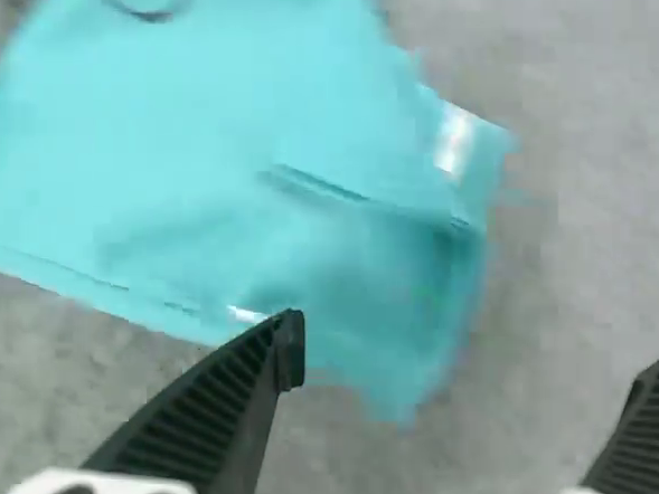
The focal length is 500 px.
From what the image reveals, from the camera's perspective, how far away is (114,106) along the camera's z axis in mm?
165

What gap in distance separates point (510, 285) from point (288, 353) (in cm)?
14.0

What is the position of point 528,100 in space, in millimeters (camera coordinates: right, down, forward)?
(91, -68, 230)

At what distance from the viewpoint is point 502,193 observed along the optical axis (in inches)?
8.89

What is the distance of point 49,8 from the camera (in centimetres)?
15.8

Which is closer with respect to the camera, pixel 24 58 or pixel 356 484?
pixel 24 58

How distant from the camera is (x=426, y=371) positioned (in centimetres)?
19.0

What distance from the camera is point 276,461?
197 millimetres

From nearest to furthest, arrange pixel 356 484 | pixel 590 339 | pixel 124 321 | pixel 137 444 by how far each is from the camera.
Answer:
pixel 137 444 < pixel 124 321 < pixel 356 484 < pixel 590 339

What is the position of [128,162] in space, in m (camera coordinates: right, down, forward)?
(-0.066, -0.028, 0.166)

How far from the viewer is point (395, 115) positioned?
0.19m

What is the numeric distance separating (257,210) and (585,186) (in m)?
0.16

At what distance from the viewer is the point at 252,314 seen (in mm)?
174

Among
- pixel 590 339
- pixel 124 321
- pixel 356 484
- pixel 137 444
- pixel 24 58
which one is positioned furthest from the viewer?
pixel 590 339

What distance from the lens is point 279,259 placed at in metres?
0.18

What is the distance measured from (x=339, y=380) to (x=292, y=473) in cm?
3.9

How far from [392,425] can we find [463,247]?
8.0 centimetres

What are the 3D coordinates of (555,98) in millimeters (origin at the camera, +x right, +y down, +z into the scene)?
(106, -69, 235)

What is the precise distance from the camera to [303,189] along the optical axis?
0.18 meters

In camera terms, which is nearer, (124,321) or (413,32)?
(124,321)

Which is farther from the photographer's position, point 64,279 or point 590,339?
point 590,339

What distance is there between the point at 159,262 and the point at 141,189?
2.4cm

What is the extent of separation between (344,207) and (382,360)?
59mm
